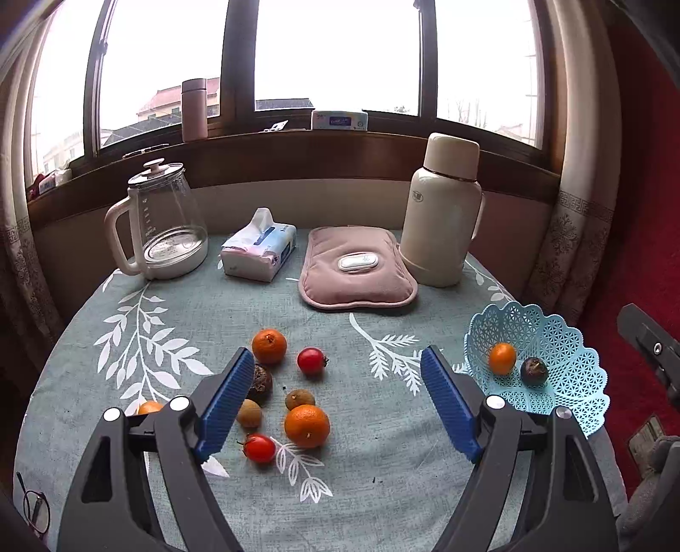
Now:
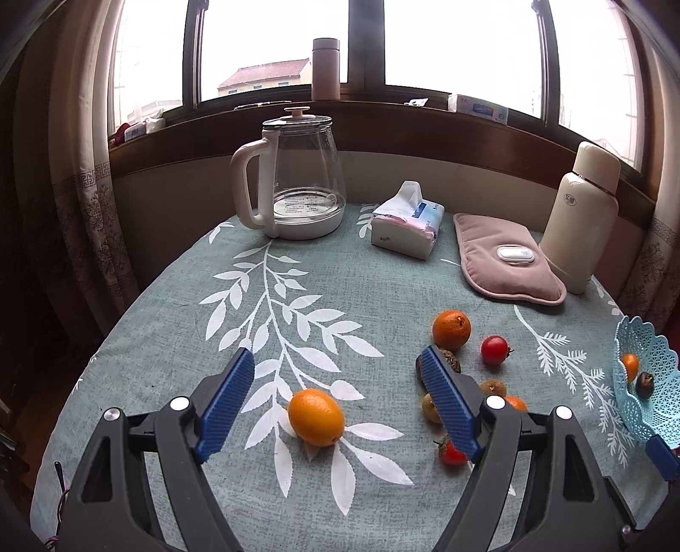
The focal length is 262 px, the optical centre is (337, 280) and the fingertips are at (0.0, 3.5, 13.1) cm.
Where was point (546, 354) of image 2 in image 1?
[381, 358]
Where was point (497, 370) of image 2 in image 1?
[319, 379]
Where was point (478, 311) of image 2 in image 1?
[307, 324]
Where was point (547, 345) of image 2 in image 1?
[384, 348]
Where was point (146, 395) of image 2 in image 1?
[65, 418]
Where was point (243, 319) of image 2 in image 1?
[121, 354]
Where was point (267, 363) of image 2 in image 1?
[134, 386]
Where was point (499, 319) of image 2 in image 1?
[329, 330]
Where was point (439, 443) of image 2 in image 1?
[243, 443]
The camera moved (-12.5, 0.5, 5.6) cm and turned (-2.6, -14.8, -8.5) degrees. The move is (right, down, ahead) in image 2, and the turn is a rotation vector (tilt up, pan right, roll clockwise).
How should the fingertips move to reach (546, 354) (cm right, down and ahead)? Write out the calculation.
In image 1: (381, 358)
Lens distortion: too large to triangulate
Depth by eye ≈ 21.7 cm
Right of the camera ≈ 23.6 cm
Down from the camera ≈ 8.4 cm
From the fingertips = (right, down, depth) − fingertips = (23.6, 8.4, 21.7) − (0.0, 3.5, 13.1) = (23.6, 4.9, 8.6) cm
Is that point where the fingertips would close? no
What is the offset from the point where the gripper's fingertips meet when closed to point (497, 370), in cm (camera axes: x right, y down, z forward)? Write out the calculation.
In image 1: (319, 379)
Lens distortion: too large to triangulate
Depth by eye ≈ 21.4 cm
Right of the camera ≈ 15.9 cm
Down from the camera ≈ 9.0 cm
From the fingertips = (right, down, depth) − fingertips = (15.9, 9.0, 21.4) − (0.0, 3.5, 13.1) = (15.9, 5.5, 8.3) cm
Is that point where the fingertips would close? no
